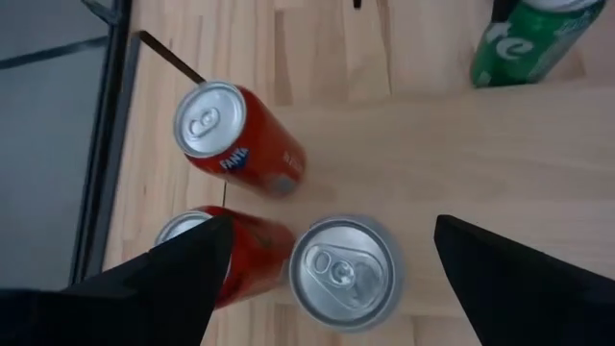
Input: Should the hand be moved left or right to match up with the red Fanta can at [235, 139]?
A. left
B. right
Output: A
Input: hand lined up w/ the silver-topped can at [343, 272] to within 2 centimeters?
A. Yes
B. No
Output: B
Input: Teleop check — nudging the hand 6 centimeters forward, would it still be short of the silver-topped can at [343, 272]?
A. No
B. Yes
Output: A
Input: How much more forward travel do the fingers need to be level with the red Fanta can at [235, 139]?
A. 32.5 centimeters
B. 13.1 centimeters
C. 8.3 centimeters
D. 20.6 centimeters
Output: C
Input: Tell me whether the red Fanta can at [235, 139] is above or below the gripper axis in the wrist view, and how far.
Output: Up: 1.3 centimeters
